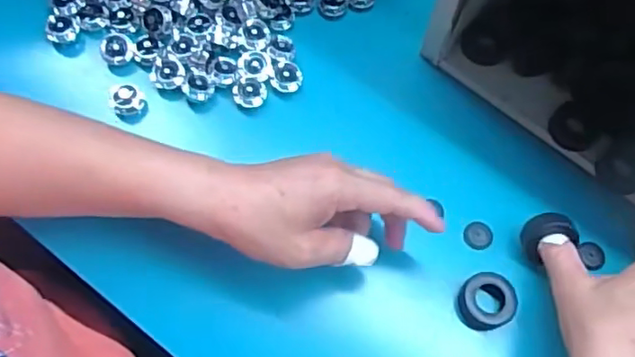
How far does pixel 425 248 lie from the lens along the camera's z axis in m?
0.440

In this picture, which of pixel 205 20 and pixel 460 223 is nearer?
pixel 460 223

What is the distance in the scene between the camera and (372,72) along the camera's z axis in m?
0.502

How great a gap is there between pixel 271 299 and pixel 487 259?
0.162 m

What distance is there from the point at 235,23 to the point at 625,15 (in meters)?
0.308

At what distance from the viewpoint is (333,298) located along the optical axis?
0.427m

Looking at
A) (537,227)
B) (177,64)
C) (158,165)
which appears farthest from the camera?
(177,64)

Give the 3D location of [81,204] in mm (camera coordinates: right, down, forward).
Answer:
(-153, 17, 382)

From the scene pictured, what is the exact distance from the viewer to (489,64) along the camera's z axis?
485 mm

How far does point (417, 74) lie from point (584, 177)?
0.514ft

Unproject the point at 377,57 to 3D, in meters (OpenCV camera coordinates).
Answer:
(0.052, -0.105, 0.506)

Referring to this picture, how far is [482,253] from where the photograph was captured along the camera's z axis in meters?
0.435

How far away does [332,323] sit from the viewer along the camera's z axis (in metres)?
0.423

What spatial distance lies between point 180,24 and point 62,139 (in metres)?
0.173

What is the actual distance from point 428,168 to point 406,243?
0.220 ft

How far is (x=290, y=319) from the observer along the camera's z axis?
0.416m

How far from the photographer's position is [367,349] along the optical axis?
0.421 metres

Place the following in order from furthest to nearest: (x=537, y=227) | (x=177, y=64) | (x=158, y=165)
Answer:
1. (x=177, y=64)
2. (x=537, y=227)
3. (x=158, y=165)

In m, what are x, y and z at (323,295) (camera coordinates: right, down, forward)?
(0.004, 0.085, 0.426)

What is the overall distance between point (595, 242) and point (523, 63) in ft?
0.500

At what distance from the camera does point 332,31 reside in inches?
20.16

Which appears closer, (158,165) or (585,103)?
(158,165)
